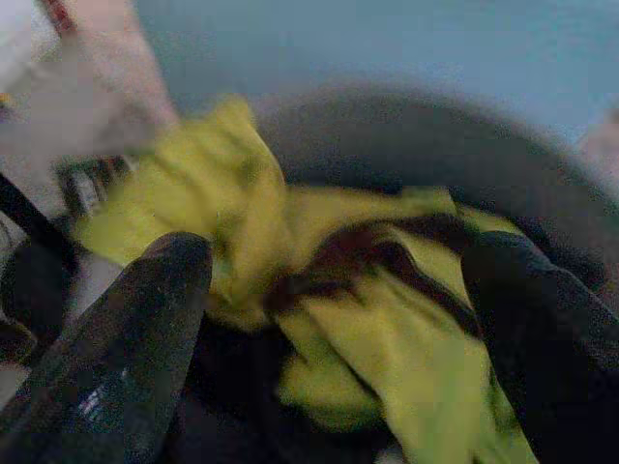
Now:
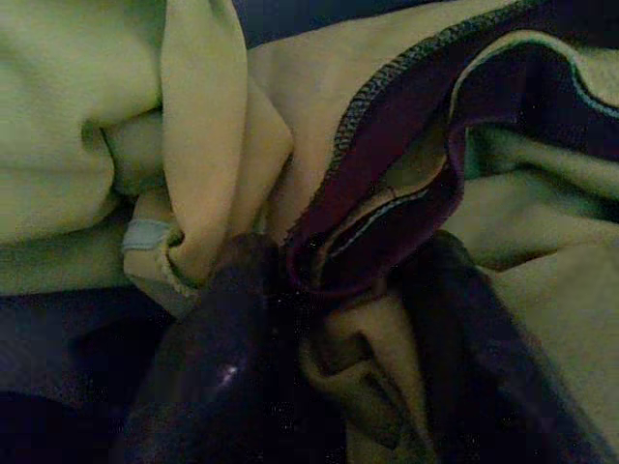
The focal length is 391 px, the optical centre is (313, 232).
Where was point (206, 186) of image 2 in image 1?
[244, 260]
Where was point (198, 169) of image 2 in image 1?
[243, 253]
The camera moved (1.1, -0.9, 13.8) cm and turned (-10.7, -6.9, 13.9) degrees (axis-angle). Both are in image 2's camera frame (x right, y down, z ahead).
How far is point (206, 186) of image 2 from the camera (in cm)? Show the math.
In image 1: (244, 260)
Lens distortion: small
Without the rotation = (244, 260) rotated by (10.7, 6.9, -13.9) degrees = (291, 197)
Disparity in x = 291 - 206 = 85 px
Pixels from centre = 291 - 313 = -22 px
Depth = (focal length * move right - pixels from centre * move ahead) / disparity = (391 * 1.1 - (-22) * 13.8) / 85 = (430.1 - (-303.6)) / 85 = 733.7 / 85 = 8.6 cm
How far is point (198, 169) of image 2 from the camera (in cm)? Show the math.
In image 1: (243, 253)
Lens distortion: small
Without the rotation = (243, 253) rotated by (10.7, 6.9, -13.9) degrees = (288, 191)
Disparity in x = 288 - 198 = 90 px
Pixels from centre = 288 - 313 = -25 px
Depth = (focal length * move right - pixels from centre * move ahead) / disparity = (391 * 1.1 - (-25) * 13.8) / 90 = (430.1 - (-345)) / 90 = 775.1 / 90 = 8.6 cm
